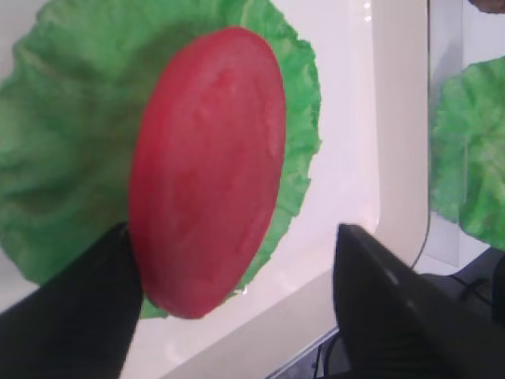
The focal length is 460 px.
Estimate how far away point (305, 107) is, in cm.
17.8
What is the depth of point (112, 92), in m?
0.135
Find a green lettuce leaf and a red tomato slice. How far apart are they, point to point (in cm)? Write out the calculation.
Green lettuce leaf: pixel (49, 147), depth ≈ 12.7 cm
Red tomato slice: pixel (208, 175), depth ≈ 11.5 cm
Offset across the image ≈ 4.5 cm
Depth offset = 12.7 − 11.5 = 1.2 cm
Distance = √(offset across the image² + depth offset²) = √(4.5² + 1.2²) = 4.7 cm
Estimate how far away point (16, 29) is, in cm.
13.4
